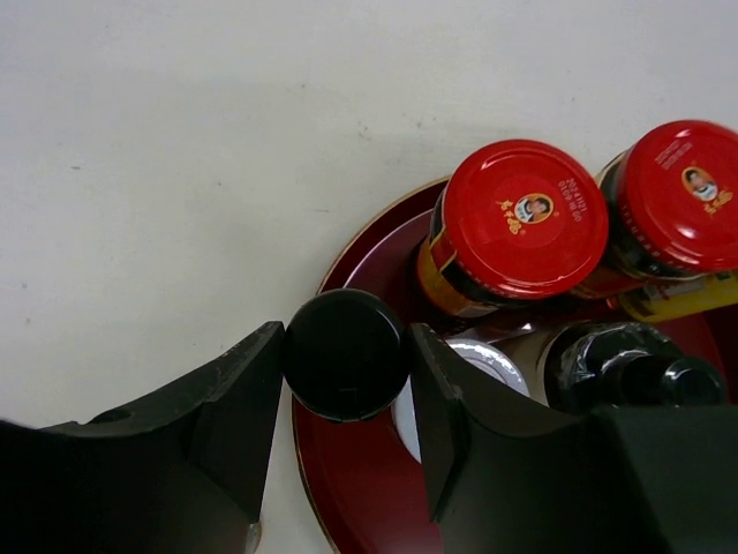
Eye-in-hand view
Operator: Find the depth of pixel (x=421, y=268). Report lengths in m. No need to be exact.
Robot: 0.25 m
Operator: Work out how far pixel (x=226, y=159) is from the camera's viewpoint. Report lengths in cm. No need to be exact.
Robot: 32 cm
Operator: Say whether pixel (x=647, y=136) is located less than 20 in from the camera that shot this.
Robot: yes
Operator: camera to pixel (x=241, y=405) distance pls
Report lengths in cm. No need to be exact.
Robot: 10 cm
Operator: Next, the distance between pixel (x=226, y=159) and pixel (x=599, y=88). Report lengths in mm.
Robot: 291 mm
